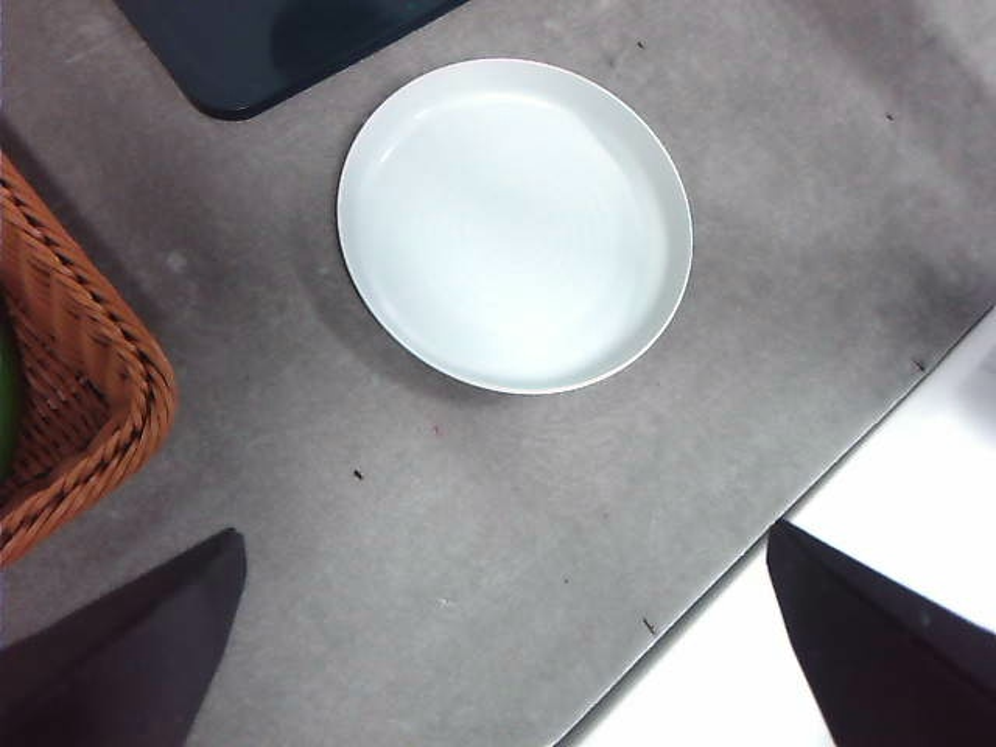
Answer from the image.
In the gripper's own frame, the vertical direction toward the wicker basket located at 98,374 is down.
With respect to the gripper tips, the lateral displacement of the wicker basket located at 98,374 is 17.5 cm to the left.
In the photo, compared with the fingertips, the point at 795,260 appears higher.
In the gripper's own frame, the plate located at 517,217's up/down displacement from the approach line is 1.7 cm up.
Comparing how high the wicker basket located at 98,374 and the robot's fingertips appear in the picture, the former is higher.
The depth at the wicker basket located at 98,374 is 30.2 cm.
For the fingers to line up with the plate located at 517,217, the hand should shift 0.3 cm to the right.
